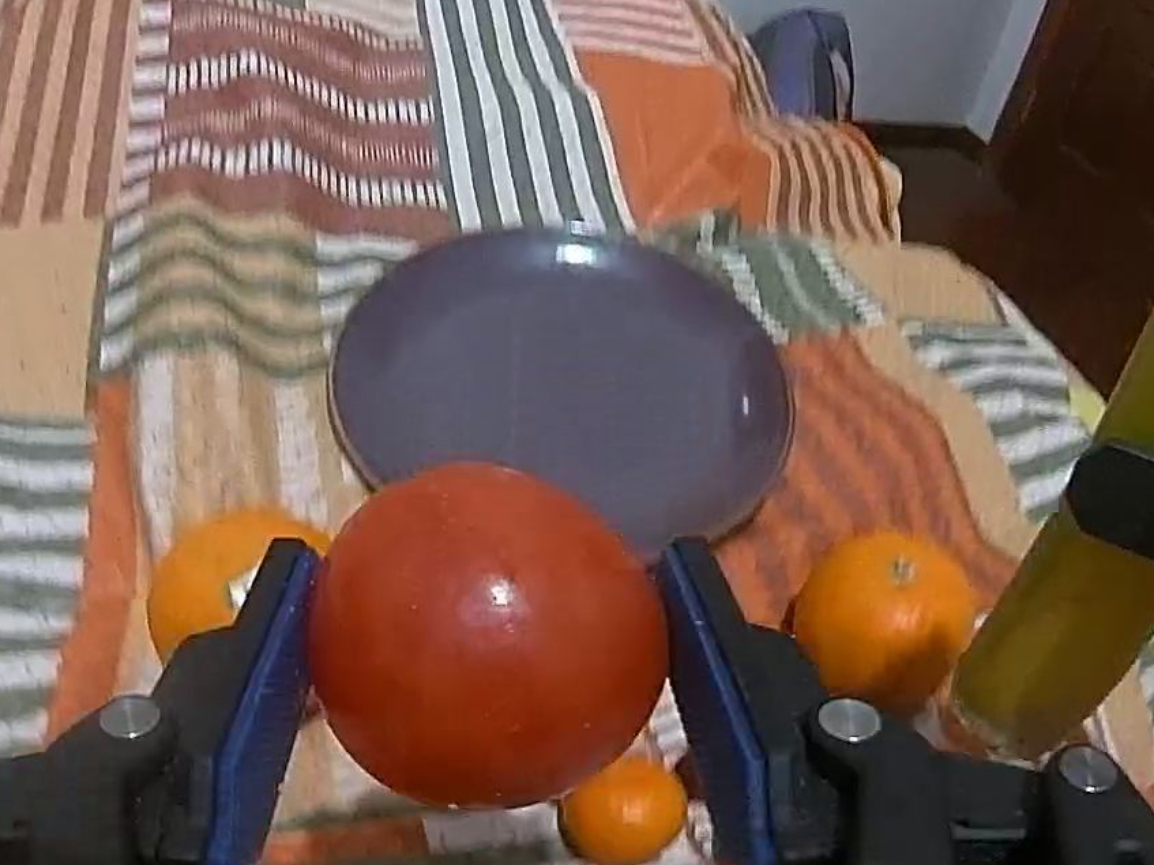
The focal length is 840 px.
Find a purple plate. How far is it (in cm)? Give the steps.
Location: (578, 360)
Opposite edges: (345, 322), (790, 436)
Span in pixels = sqrt((790 - 345)^2 + (436 - 322)^2) = 459 px
Actual span: about 19.3 cm
Depth = focal length * actual span / span in pixels = 840 * 19.3 / 459 = 35.3 cm
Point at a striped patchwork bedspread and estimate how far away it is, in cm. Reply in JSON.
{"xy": [56, 323], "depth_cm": 34.6}
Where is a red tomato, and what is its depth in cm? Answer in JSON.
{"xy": [488, 636], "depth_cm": 9.1}
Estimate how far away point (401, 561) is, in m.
0.097
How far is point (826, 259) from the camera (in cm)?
45.5
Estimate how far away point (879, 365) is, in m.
0.389
